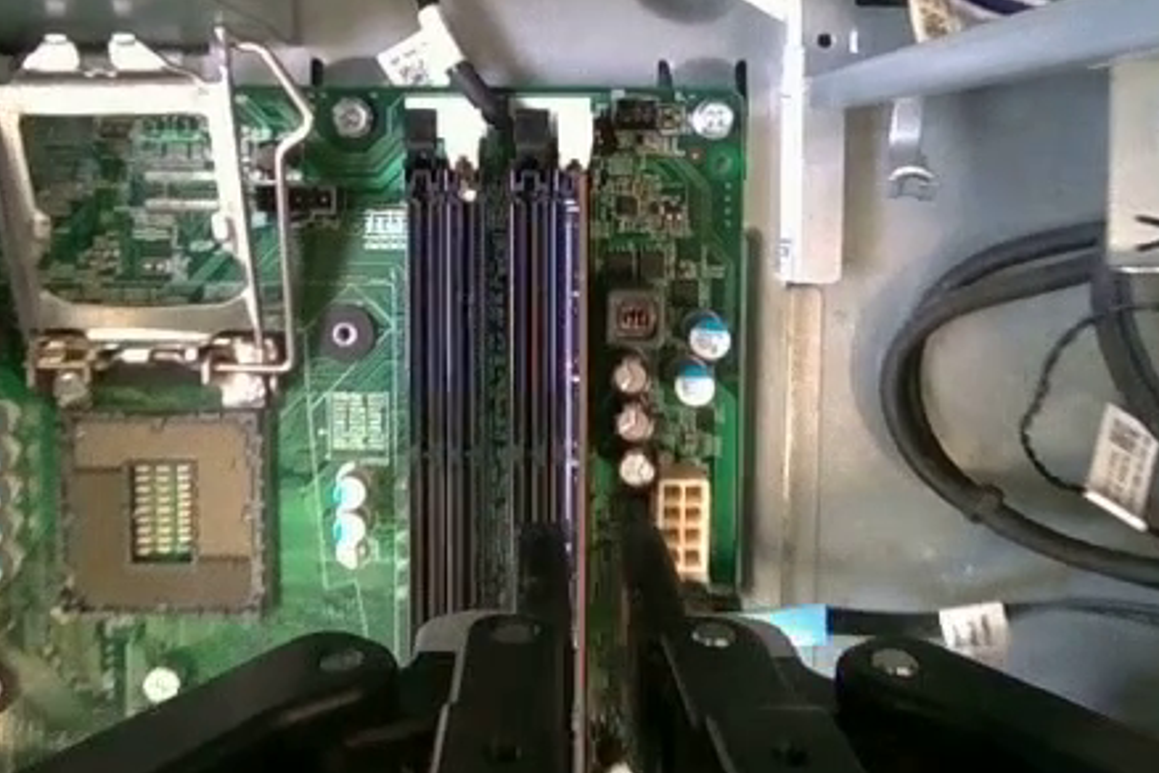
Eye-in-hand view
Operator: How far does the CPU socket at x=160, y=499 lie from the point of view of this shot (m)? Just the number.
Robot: 0.213
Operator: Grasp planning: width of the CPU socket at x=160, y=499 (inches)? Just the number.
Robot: 1.6
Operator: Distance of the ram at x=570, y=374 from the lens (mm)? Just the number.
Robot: 202
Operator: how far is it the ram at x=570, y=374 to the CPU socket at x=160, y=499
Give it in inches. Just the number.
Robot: 3.5
